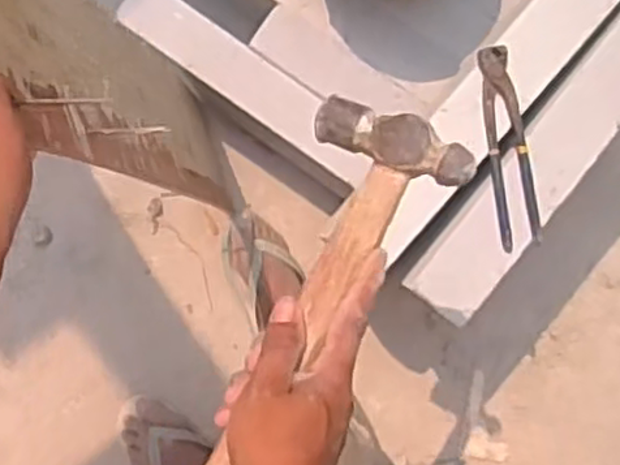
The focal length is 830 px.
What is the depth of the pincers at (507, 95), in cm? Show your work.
Edges: (482, 48), (512, 251)
Real size: about 22.0 cm
Size in pixels = sqrt((512 - 482)^2 + (251 - 48)^2) = 205 px
Depth = focal length * real size / size in pixels = 830 * 22.0 / 205 = 89.1 cm
